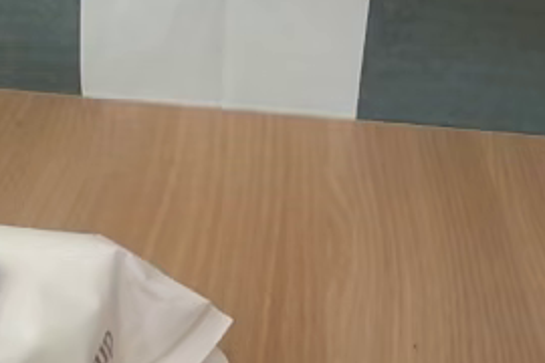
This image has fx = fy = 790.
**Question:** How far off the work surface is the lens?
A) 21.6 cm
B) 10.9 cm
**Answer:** A

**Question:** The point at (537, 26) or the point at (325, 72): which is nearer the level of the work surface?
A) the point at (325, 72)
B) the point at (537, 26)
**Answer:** A

